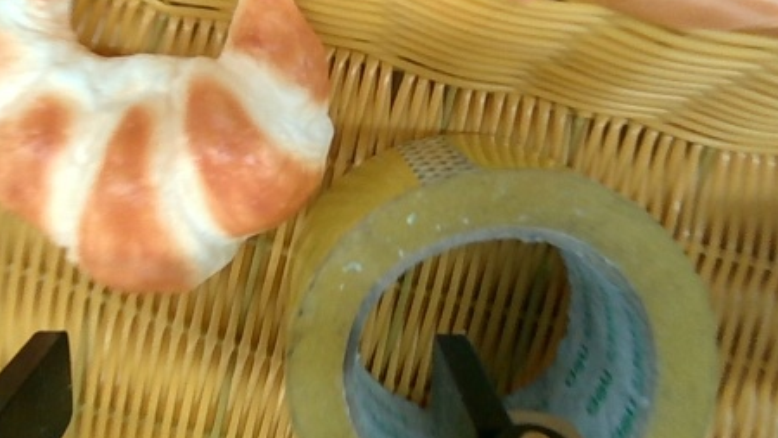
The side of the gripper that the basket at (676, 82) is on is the right.
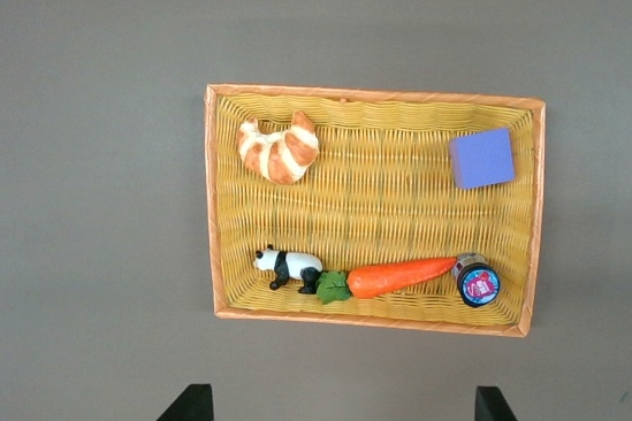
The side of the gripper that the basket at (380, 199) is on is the right.
